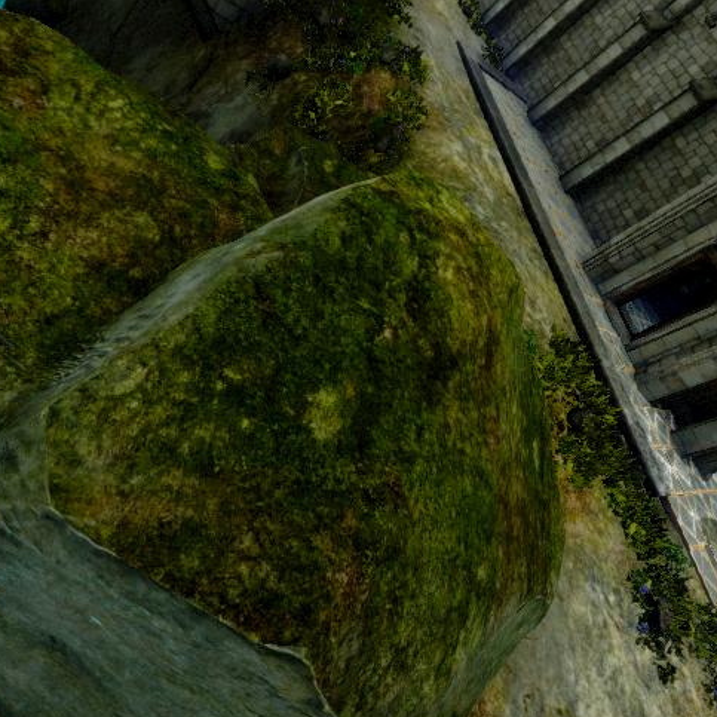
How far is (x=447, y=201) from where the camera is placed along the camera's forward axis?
141 inches

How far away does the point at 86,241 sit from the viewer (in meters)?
3.20

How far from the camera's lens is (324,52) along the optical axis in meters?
12.8

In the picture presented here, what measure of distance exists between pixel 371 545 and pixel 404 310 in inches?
51.0

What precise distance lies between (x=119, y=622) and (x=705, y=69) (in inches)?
785

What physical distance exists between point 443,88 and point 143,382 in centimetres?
1505

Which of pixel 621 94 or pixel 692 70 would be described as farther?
pixel 621 94

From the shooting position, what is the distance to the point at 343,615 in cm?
211

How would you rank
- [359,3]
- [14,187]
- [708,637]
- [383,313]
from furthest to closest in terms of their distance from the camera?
1. [359,3]
2. [708,637]
3. [14,187]
4. [383,313]

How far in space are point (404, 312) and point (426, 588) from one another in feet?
4.98

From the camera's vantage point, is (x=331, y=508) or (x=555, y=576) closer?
(x=331, y=508)

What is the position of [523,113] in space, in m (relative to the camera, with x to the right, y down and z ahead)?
(6.20, -9.28, 18.24)

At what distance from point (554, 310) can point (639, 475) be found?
13.2 feet

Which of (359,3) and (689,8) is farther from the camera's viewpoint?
(689,8)

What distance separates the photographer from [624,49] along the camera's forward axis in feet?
53.3

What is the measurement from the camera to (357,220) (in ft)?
9.27

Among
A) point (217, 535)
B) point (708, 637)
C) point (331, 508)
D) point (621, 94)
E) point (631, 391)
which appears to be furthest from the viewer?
point (621, 94)

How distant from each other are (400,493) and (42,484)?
1.63 metres

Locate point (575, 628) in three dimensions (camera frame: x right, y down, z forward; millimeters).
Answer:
(3334, 4183, 7538)

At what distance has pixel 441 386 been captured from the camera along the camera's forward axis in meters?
2.77

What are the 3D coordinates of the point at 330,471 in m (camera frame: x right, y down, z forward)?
(-0.14, 0.55, 2.29)

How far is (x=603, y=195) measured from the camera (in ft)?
54.1

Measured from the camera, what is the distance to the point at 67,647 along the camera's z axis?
9.04 feet
